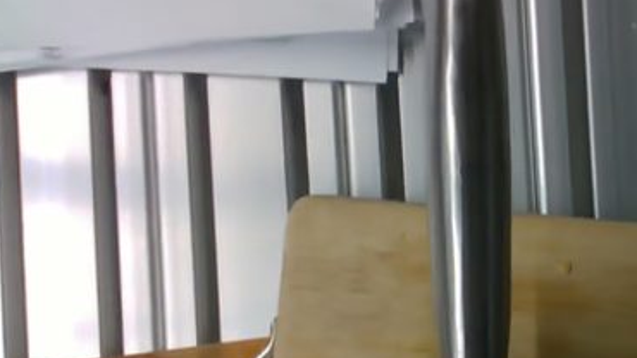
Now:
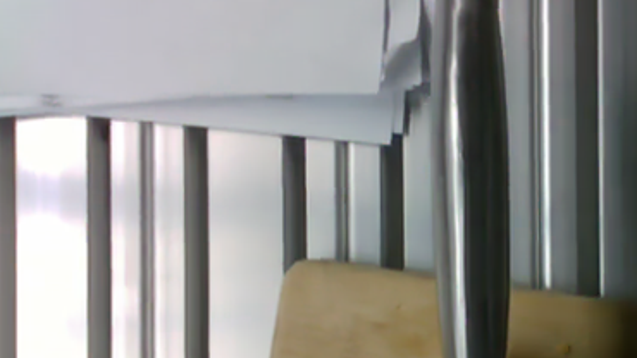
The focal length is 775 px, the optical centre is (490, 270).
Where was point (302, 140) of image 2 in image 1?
[299, 82]
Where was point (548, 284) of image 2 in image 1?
[544, 207]
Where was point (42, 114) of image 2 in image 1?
[42, 68]
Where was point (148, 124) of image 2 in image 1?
[148, 74]
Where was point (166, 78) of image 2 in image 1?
[163, 27]
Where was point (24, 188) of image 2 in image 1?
[28, 147]
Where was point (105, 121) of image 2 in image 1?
[106, 73]
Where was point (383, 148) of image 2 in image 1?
[379, 86]
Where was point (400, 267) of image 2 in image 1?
[401, 199]
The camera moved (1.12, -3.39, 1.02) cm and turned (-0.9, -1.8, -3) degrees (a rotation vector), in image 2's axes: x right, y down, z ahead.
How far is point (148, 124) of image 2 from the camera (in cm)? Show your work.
Match in image 1: (148, 74)
Lens distortion: small
Without the rotation = (148, 74) rotated by (0.9, 1.8, 3) degrees = (186, 47)
Parallax in y = 47 - 124 = -77 px
Pixels from centre = 47 - 270 = -223 px
Depth = (focal length * move down - pixels from centre * move ahead) / parallax = (775 * (-3.39) - (-223) * 1.02) / (-77) = (-2627.25 - (-227.46)) / (-77) = -2399.79 / (-77) = 31.2 cm
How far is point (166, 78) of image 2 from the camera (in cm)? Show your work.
Match in image 1: (163, 27)
Lens distortion: small
Without the rotation = (163, 27) rotated by (0.9, 1.8, 3) degrees = (203, 1)
Parallax in y = 1 - 78 = -77 px
Pixels from centre = 1 - 270 = -269 px
Depth = (focal length * move down - pixels from centre * move ahead) / parallax = (775 * (-3.39) - (-269) * 1.02) / (-77) = (-2627.25 - (-274.38)) / (-77) = -2352.87 / (-77) = 30.6 cm
